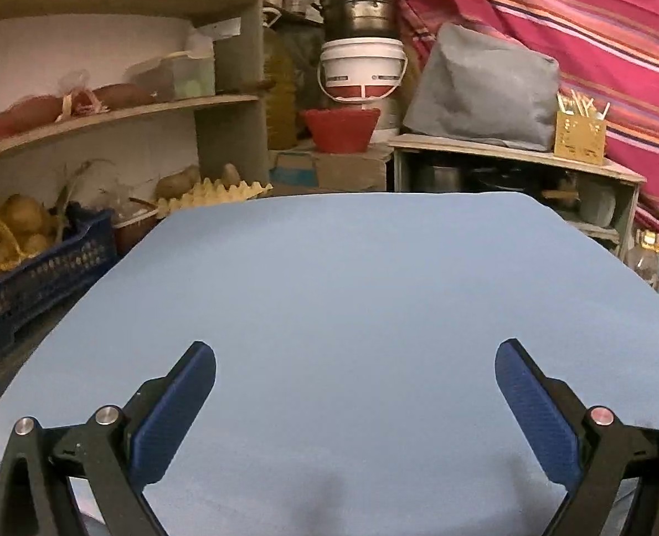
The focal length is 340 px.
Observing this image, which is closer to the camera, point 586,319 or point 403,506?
point 403,506

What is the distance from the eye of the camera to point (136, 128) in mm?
776

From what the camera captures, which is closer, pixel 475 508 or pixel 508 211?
pixel 475 508

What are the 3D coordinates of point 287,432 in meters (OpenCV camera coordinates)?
(-0.029, 0.109, 0.208)

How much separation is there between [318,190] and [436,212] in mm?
461

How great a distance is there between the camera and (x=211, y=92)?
768mm

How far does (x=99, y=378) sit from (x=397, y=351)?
0.264 metres

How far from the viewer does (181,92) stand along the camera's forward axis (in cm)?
68.2

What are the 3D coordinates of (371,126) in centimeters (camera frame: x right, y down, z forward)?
(12.1, -41.4, 94.1)

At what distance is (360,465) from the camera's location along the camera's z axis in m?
0.182

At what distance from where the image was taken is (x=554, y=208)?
3.022 feet

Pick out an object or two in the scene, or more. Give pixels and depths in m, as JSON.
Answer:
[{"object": "bench", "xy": [354, 295], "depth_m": 0.349}]

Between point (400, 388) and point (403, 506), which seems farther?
point (400, 388)

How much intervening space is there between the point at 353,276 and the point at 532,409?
0.306 meters

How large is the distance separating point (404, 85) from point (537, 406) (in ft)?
4.069

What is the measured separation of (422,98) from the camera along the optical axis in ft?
3.330

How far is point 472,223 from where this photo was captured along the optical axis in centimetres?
49.9

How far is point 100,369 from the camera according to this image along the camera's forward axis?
0.830 feet
